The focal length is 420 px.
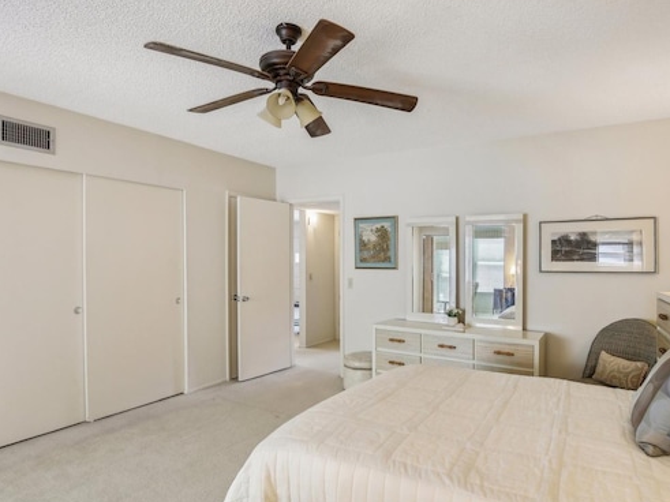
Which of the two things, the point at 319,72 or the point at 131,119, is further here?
the point at 131,119

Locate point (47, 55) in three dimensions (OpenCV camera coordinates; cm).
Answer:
(-159, -108, 248)

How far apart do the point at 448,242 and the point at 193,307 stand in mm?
2634

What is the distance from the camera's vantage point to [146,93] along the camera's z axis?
2961mm

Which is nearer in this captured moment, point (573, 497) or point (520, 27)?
point (573, 497)

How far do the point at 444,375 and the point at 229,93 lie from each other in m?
2.31

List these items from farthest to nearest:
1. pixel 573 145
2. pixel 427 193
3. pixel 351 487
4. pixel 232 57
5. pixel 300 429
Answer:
pixel 427 193, pixel 573 145, pixel 232 57, pixel 300 429, pixel 351 487

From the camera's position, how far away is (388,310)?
4437 mm

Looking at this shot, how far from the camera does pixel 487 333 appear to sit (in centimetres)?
348

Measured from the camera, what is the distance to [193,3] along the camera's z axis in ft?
6.31

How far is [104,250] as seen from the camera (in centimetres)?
363

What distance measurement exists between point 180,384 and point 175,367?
0.18 meters

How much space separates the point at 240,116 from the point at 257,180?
1.68m

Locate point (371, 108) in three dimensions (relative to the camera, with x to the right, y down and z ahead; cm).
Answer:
(28, -105, 309)

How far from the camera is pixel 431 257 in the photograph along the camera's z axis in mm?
4148

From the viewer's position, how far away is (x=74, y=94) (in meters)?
3.05

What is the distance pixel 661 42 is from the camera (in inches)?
80.5

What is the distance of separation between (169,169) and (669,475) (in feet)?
13.6

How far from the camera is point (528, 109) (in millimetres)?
3019

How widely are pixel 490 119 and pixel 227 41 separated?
2.06 meters

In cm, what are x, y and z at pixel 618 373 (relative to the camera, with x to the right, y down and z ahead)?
(201, 86, 277)

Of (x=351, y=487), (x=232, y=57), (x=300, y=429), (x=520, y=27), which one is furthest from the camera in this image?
(x=232, y=57)

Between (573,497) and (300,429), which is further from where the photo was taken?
(300,429)
